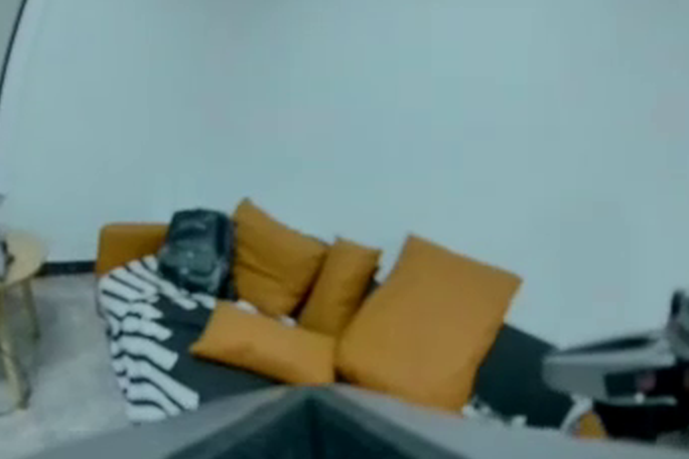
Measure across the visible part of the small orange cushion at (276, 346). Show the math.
True size ≈ 34.4 cm
Edges: (207, 326), (336, 365)
Size in the image = √((336 - 207)² + (365 - 326)²) = 135 px
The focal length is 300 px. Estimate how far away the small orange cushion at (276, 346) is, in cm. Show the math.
Distance = focal length × true size / size in the image = 300 × 34.4 / 135 = 76.4 cm
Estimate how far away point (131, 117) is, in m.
1.400
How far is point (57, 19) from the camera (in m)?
0.977
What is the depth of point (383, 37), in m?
1.045
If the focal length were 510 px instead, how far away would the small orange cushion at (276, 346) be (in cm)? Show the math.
Distance = focal length × true size / size in the image = 510 × 34.4 / 135 = 130.0 cm
